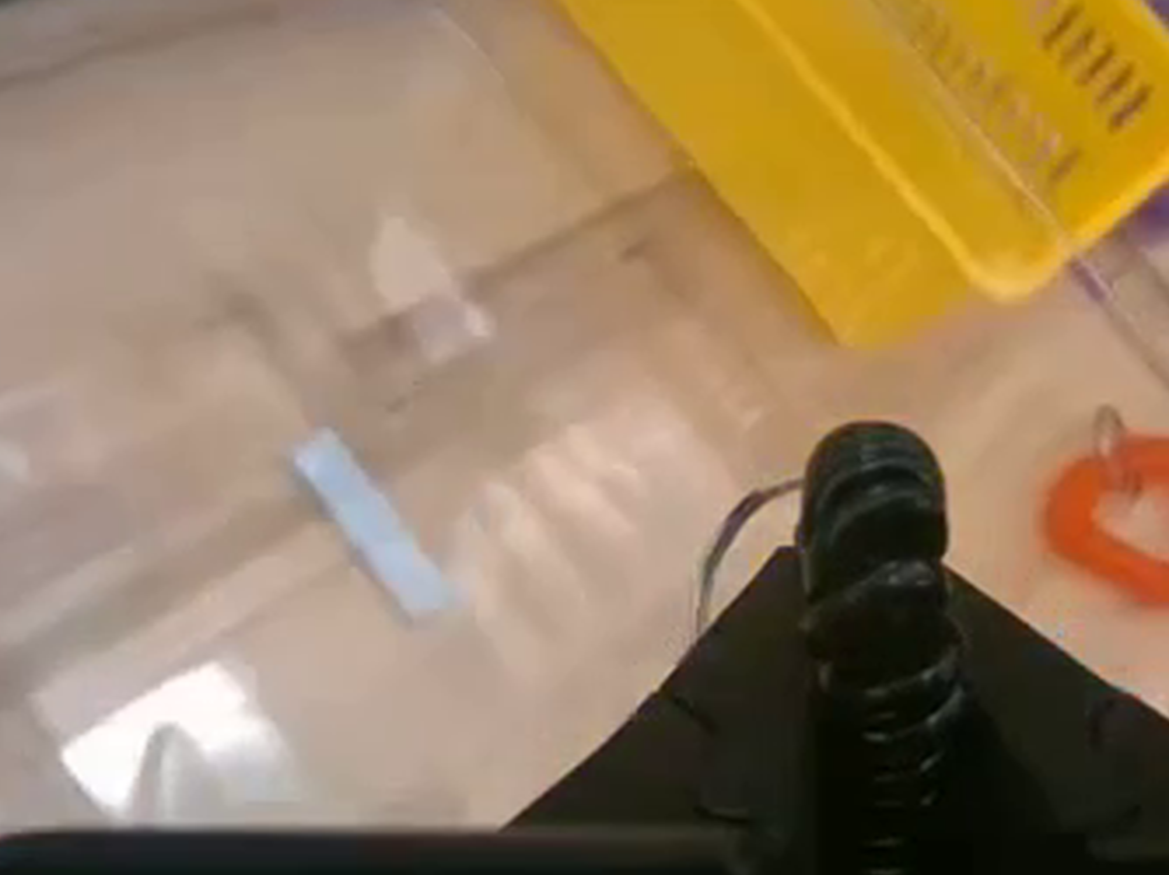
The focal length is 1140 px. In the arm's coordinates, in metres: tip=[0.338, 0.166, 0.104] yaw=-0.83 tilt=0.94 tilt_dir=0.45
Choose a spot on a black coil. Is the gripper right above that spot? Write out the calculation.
Black coil: at (869, 533)
Going straight down, the gripper lands at: (575, 824)
Error right in the picture ≈ -0.011 m, ignoring height (the point only appears right of the landing spot because of the viewpoint)
Error up in the picture ≈ -0.005 m, ignoring height (the point only appears above the landing spot because of the viewpoint)
Picture right, in the arm's axes = (cos(yaw), sin(yaw)) = (cos(-0.83), sin(-0.83)) = (0.675, -0.738)
Picture up, in the arm's axes = (-sin(yaw), cos(yaw)) = (0.738, 0.675)
Move = error right · picture right + error up · picture up = -0.011 · (0.675, -0.738) + (-0.005) · (0.738, 0.675) = (-0.011, 0.005) m
New position = tip + move = (0.338, 0.166) + (-0.011, 0.005) = (0.327, 0.171) m
Length of the move = √((-0.011)² + 0.005²) = 0.012 m
Lined up (within 0.02 m)? 0.012 < 0.02, so yes
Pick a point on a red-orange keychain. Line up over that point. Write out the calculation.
Red-orange keychain: at (1142, 463)
Going straight down, the gripper lands at: (575, 824)
Error right in the picture ≈ 0.140 m
Error up in the picture ≈ 0.098 m
Picture right, in the arm's axes = (cos(yaw), sin(yaw)) = (cos(-0.83), sin(-0.83)) = (0.675, -0.738)
Picture up, in the arm's axes = (-sin(yaw), cos(yaw)) = (0.738, 0.675)
Move = error right · picture right + error up · picture up = 0.140 · (0.675, -0.738) + 0.098 · (0.738, 0.675) = (0.167, -0.037) m
New position = tip + move = (0.338, 0.166) + (0.167, -0.037) = (0.505, 0.129) m
Length of the move = √(0.167² + (-0.037)²) = 0.171 m
Lined up before moving (within 0.02 m)? 0.171 ≥ 0.02, so no
